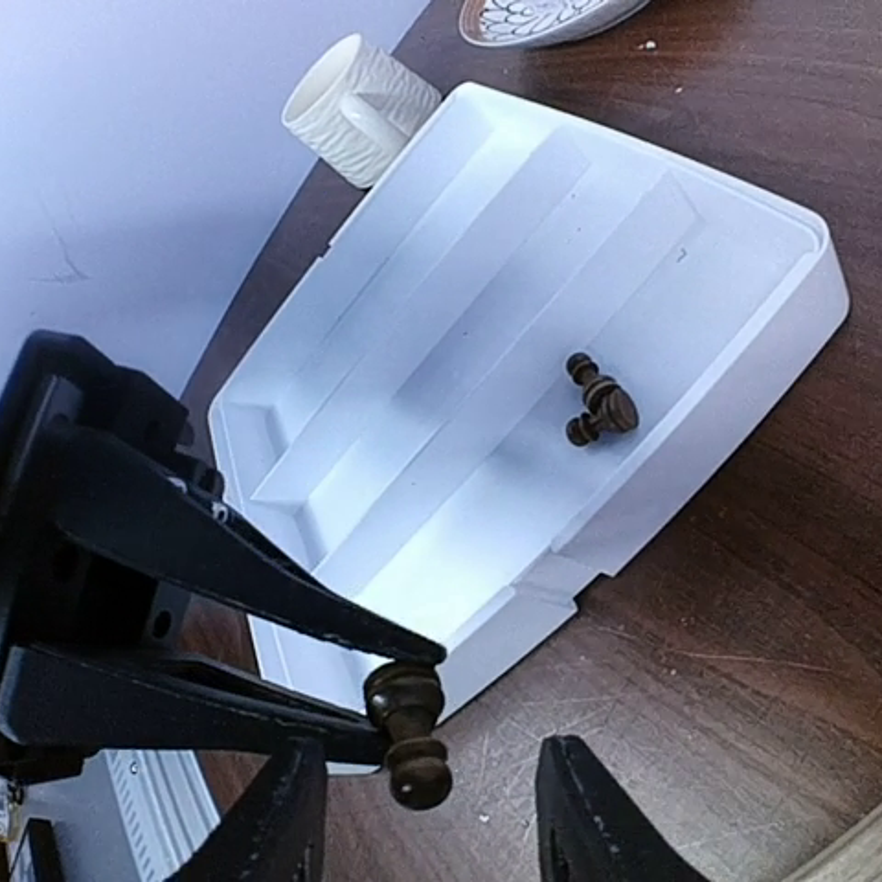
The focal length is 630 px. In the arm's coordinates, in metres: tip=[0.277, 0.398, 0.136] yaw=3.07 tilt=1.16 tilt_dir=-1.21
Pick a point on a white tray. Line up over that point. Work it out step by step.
White tray: pixel (394, 414)
Where the gripper would land: (696, 757)
Gap right in the picture ≈ -0.127 m
Gap up in the picture ≈ 0.185 m
Picture right, in the arm's axes = (cos(yaw), sin(yaw)) = (cos(3.07), sin(3.07)) = (-0.997, 0.072)
Picture up, in the arm's axes = (-sin(yaw), cos(yaw)) = (-0.072, -0.997)
Move = gap right * picture right + gap up * picture up = -0.127 * (-0.997, 0.072) + 0.185 * (-0.072, -0.997) = (0.113, -0.194) m
New position = tip + move = (0.277, 0.398) + (0.113, -0.194) = (0.390, 0.204) m
Length of the move = sqrt(0.113^2 + (-0.194)^2) = 0.225 m
Already lined up (within 0.02 m)? 0.225 >= 0.02, so no
